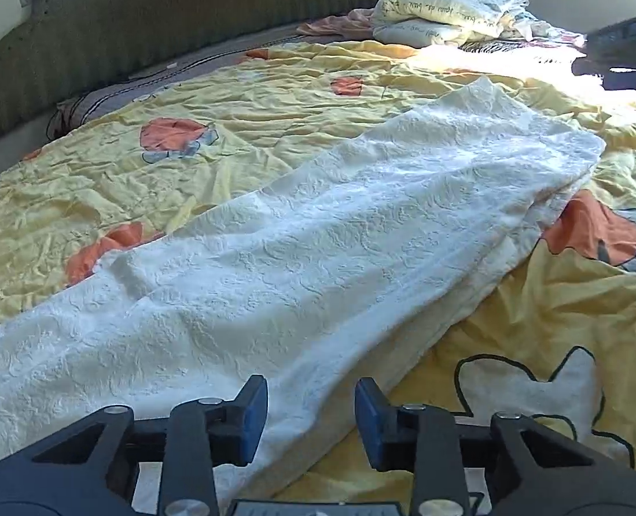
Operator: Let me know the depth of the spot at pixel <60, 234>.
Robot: That's 36.3cm.
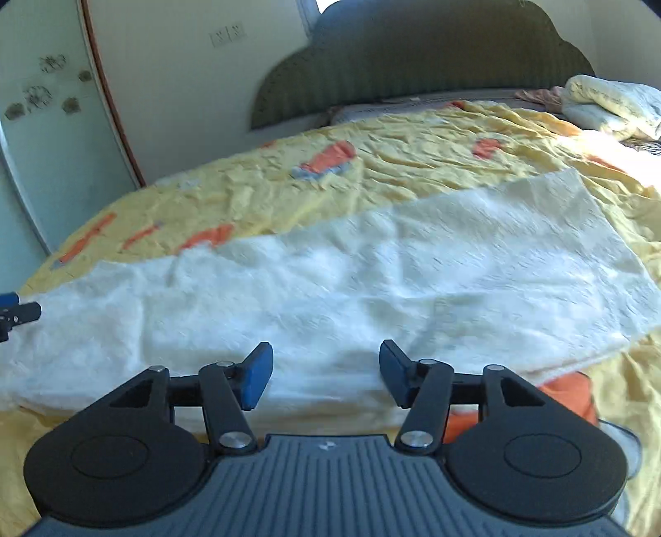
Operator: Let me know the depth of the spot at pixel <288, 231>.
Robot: That's 31.5cm.
